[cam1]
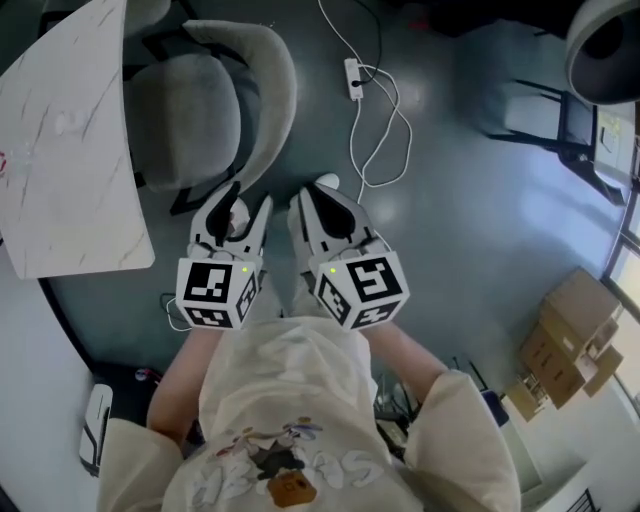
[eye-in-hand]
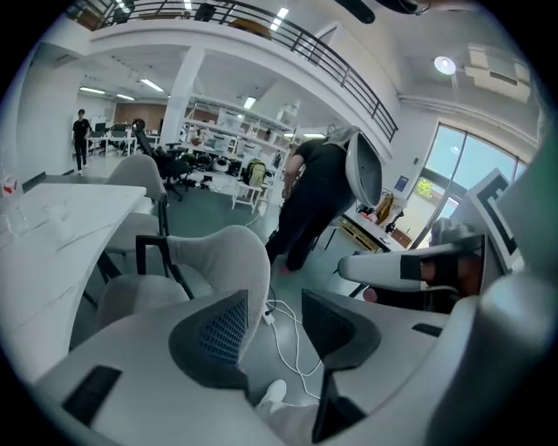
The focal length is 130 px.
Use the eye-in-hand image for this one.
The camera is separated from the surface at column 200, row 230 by 136 cm.
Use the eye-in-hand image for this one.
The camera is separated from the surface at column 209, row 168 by 218 cm.
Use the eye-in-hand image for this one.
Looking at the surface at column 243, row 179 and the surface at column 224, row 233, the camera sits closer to the surface at column 224, row 233.
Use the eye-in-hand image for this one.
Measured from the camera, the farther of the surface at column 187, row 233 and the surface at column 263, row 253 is the surface at column 187, row 233.
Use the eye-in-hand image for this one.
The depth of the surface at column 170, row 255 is 40 cm.
